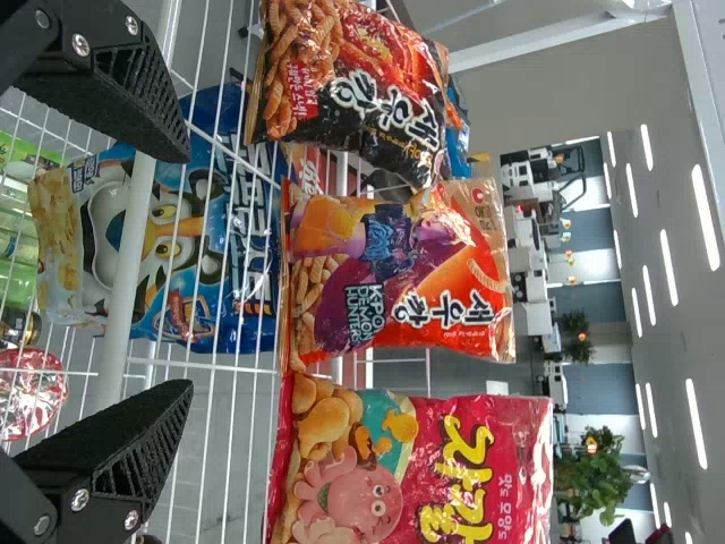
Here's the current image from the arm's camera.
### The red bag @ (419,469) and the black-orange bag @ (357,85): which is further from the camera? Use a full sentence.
Of the red bag @ (419,469) and the black-orange bag @ (357,85), the one farther from the camera is the black-orange bag.

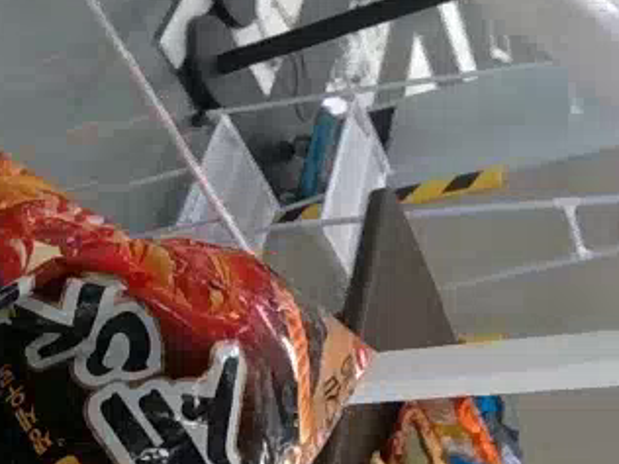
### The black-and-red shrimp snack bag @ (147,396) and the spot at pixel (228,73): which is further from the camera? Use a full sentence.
Of the black-and-red shrimp snack bag @ (147,396) and the spot at pixel (228,73), the one farther from the camera is the spot at pixel (228,73).

